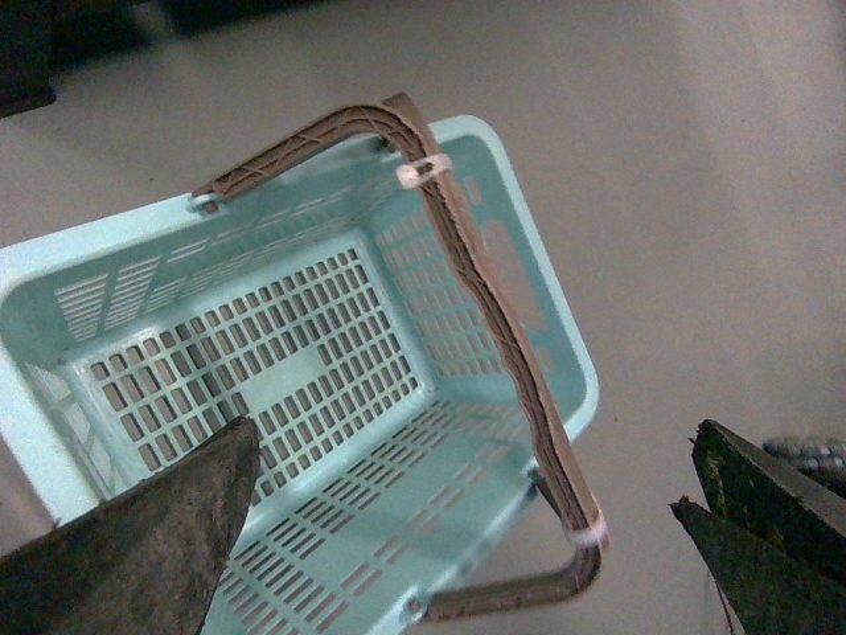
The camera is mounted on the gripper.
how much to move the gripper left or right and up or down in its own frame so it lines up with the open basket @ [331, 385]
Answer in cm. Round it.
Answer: left 10; down 24
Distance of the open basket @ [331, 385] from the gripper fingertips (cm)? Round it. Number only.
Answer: 43
